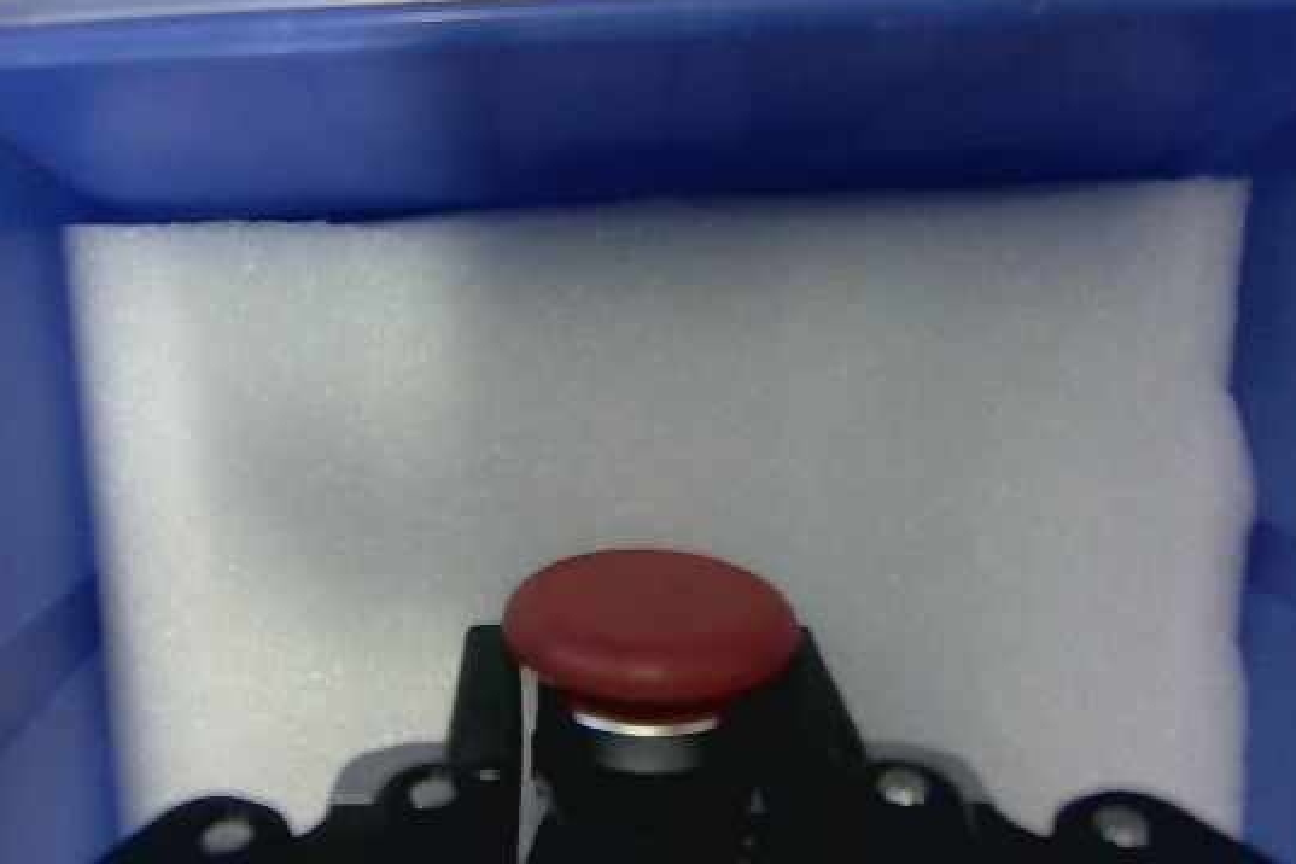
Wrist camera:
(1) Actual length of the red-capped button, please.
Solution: Roughly 3.5cm.
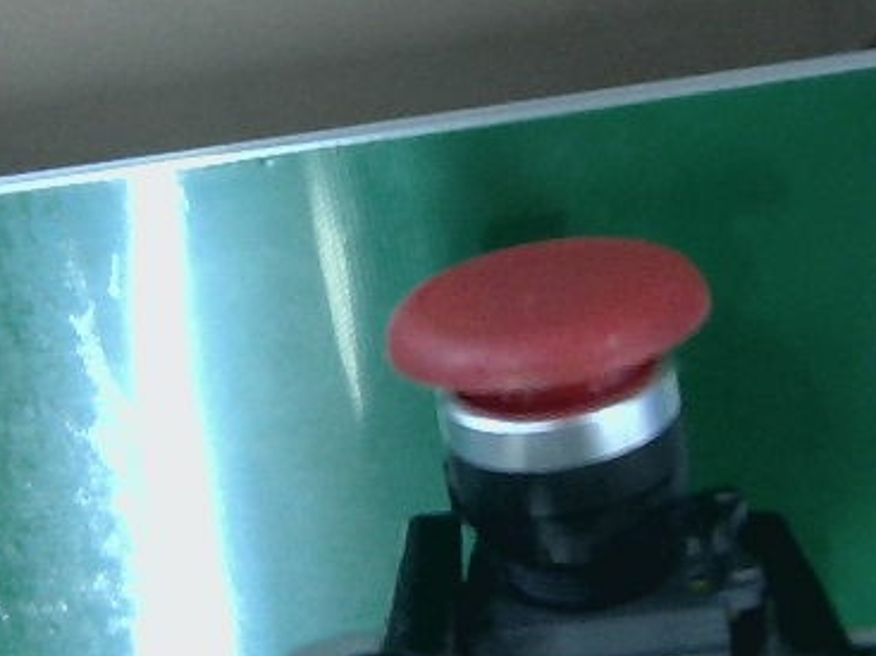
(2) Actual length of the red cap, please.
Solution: Roughly 4.3cm.
